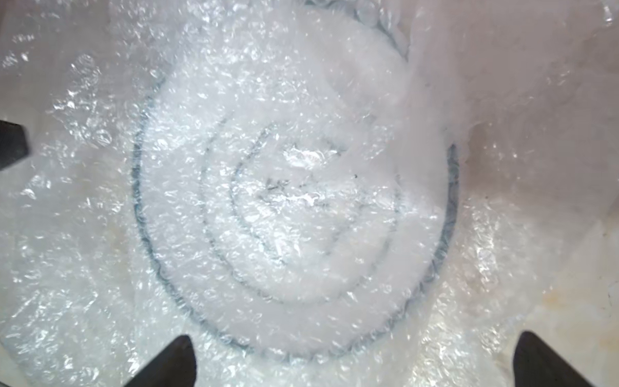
the spot at pixel column 576, row 204 distance from lens - 16.5cm
the spot at pixel column 162, row 112–the spot at pixel column 256, row 55 distance - 7.1cm
the spot at pixel column 200, row 137 distance to camera - 21.8cm
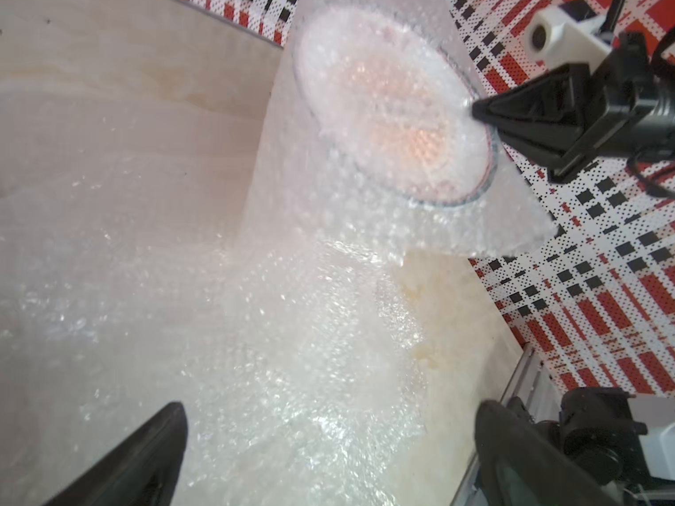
the spot at pixel column 93, row 45 distance from lens - 31.1cm
the spot at pixel column 269, row 497–the spot at pixel column 393, row 475 distance - 13.2cm
the spot at pixel column 261, row 321 distance to camera - 27.3cm
